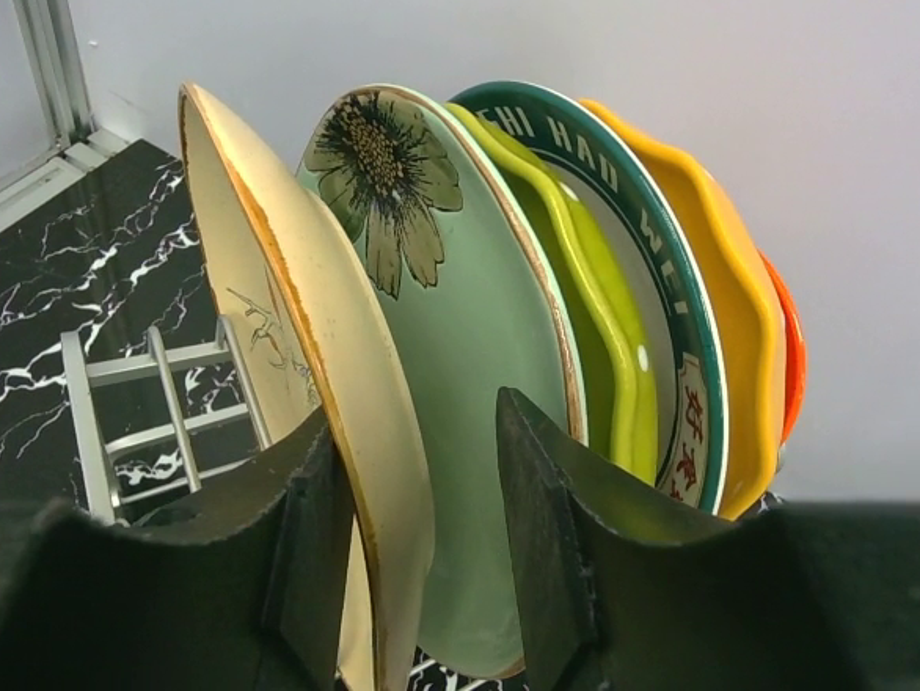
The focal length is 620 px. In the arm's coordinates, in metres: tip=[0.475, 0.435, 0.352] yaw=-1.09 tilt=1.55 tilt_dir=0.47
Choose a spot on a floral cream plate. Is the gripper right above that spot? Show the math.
Floral cream plate: pixel (457, 270)
Where the gripper would land: (301, 661)
Error right in the image ≈ 0.009 m
Error up in the image ≈ 0.046 m
Image right, in the arm's axes = (cos(yaw), sin(yaw)) = (cos(-1.09), sin(-1.09)) = (0.462, -0.887)
Image up, in the arm's axes = (-sin(yaw), cos(yaw)) = (0.887, 0.462)
Move = error right × image right + error up × image up = 0.009 × (0.462, -0.887) + 0.046 × (0.887, 0.462) = (0.045, 0.013) m
Goal = tip + move = (0.475, 0.435) + (0.045, 0.013) = (0.520, 0.448) m
Length of the move = √(0.045² + 0.013²) = 0.047 m
Lined up (within 0.02 m)? 0.047 ≥ 0.02, so no
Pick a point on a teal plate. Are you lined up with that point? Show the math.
Teal plate: pixel (594, 164)
Where the gripper would land: (301, 661)
Error right in the image ≈ 0.044 m
Error up in the image ≈ 0.072 m
Image right, in the arm's axes = (cos(yaw), sin(yaw)) = (cos(-1.09), sin(-1.09)) = (0.462, -0.887)
Image up, in the arm's axes = (-sin(yaw), cos(yaw)) = (0.887, 0.462)
Move = error right × image right + error up × image up = 0.044 × (0.462, -0.887) + 0.072 × (0.887, 0.462) = (0.084, -0.006) m
Goal = tip + move = (0.475, 0.435) + (0.084, -0.006) = (0.559, 0.429) m
Length of the move = √(0.084² + (-0.006)²) = 0.084 m
Lined up (within 0.02 m)? 0.084 ≥ 0.02, so no
